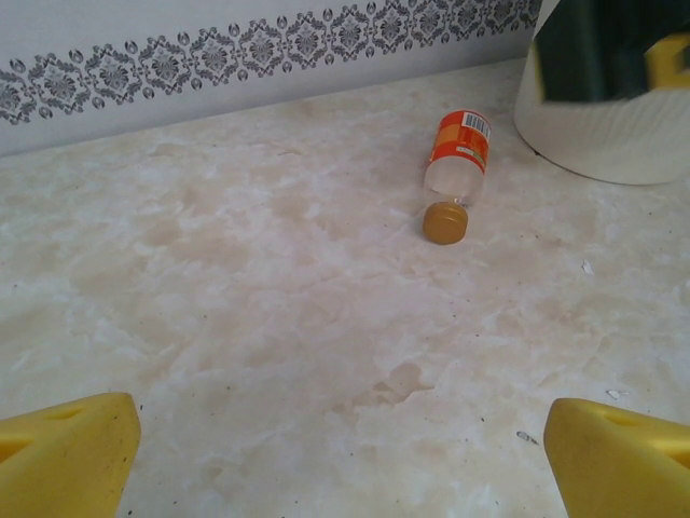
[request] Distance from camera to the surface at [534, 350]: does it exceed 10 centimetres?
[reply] Yes
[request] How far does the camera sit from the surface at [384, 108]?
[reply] Roughly 57.0 centimetres
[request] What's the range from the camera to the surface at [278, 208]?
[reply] Roughly 45.0 centimetres
